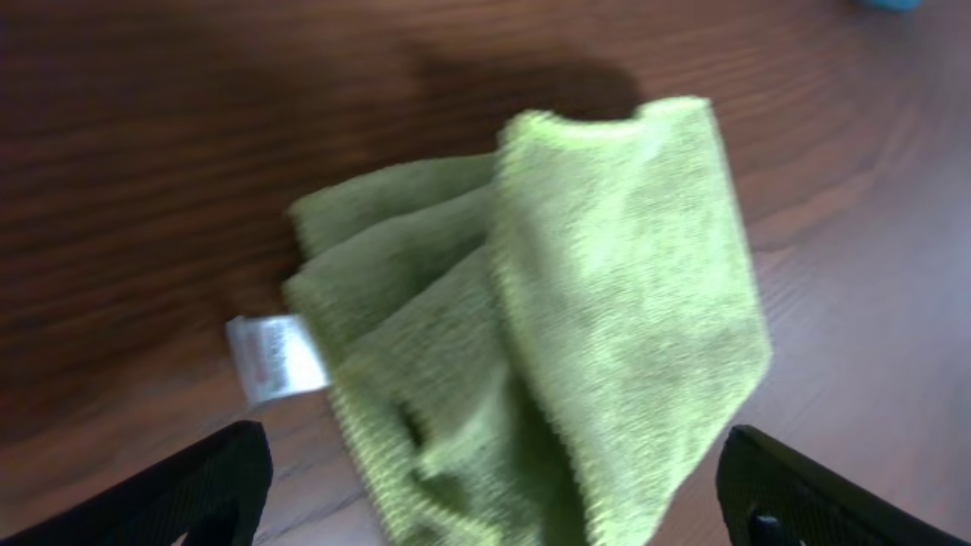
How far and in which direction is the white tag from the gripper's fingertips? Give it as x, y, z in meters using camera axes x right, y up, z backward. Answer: [-0.056, 0.008, -0.039]
